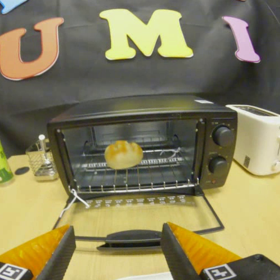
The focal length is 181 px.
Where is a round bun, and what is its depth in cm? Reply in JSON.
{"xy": [123, 154], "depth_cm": 34.5}
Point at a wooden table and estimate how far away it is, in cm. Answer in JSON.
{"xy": [260, 215], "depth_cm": 25.1}
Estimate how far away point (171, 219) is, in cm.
29.7
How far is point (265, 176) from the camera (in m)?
0.360
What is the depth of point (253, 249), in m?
0.187
